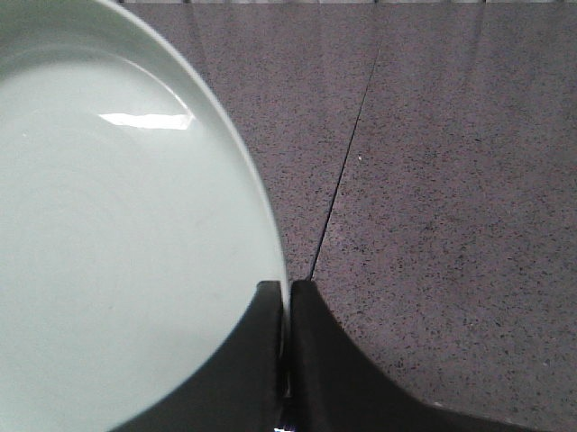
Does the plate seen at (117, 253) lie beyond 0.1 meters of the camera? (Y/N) Y
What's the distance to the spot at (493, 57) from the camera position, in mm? About 569 millimeters
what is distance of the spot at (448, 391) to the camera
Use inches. About 10.5 inches
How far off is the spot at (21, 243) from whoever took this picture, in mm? About 152 millimeters
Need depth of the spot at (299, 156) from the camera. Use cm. About 45.0 centimeters
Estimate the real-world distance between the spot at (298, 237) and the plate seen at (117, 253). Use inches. About 9.2 inches
